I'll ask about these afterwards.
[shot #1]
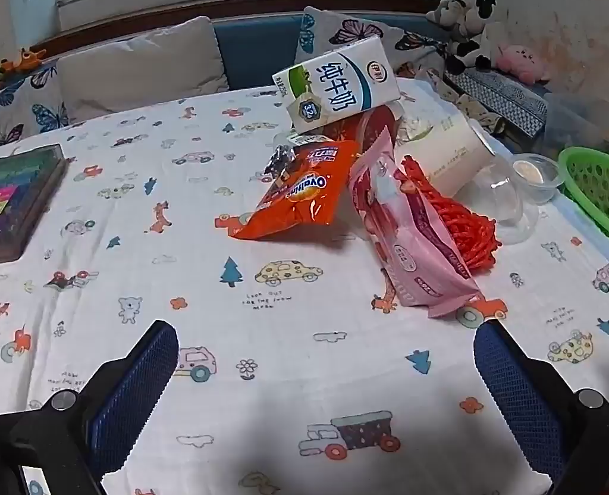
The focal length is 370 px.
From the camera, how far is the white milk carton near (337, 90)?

31.4 centimetres

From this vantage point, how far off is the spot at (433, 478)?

16.6 centimetres

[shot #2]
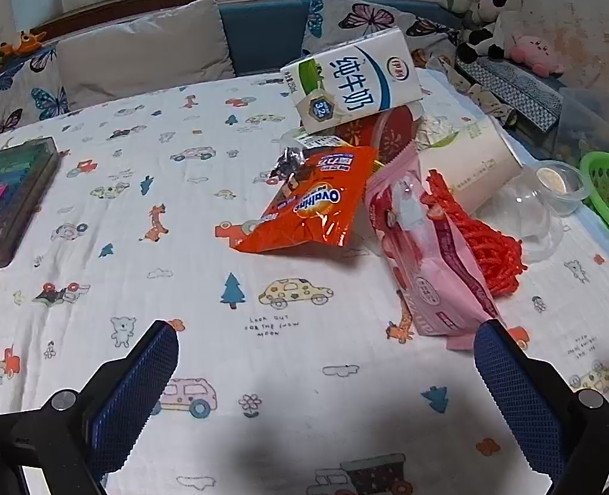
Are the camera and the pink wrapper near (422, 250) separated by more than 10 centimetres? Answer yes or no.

yes

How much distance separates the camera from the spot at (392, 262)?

23.0 centimetres

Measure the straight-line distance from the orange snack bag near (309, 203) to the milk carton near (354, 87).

11.1 centimetres

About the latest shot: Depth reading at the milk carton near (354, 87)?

27.9 centimetres

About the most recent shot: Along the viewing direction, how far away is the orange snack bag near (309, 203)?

25.0 centimetres

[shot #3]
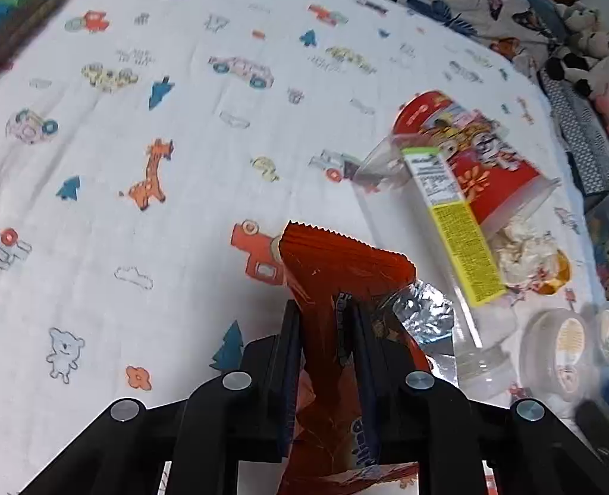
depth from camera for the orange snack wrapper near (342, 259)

12.3 centimetres

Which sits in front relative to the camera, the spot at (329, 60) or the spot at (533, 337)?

the spot at (533, 337)

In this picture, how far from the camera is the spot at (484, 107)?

36.5 centimetres

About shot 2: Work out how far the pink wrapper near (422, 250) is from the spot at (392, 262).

4.0 centimetres

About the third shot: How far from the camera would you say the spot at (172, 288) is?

18.4 centimetres

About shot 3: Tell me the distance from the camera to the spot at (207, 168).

21.9 centimetres

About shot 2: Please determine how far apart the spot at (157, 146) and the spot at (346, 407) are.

37.4 centimetres

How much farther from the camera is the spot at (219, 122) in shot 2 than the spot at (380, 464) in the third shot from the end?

28.4 centimetres

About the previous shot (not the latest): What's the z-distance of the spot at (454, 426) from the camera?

18.7 centimetres

